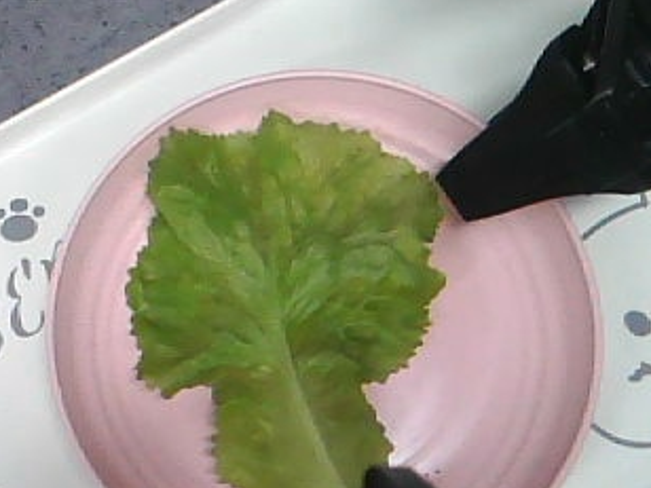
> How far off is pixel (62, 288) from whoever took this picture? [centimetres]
about 38.2 cm
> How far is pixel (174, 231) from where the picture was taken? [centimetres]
about 39.5 cm
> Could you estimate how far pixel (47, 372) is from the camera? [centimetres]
about 39.1 cm
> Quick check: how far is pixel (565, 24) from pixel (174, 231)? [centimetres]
about 19.3 cm
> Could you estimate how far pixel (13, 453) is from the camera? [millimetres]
about 378 mm
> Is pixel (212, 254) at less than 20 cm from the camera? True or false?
false
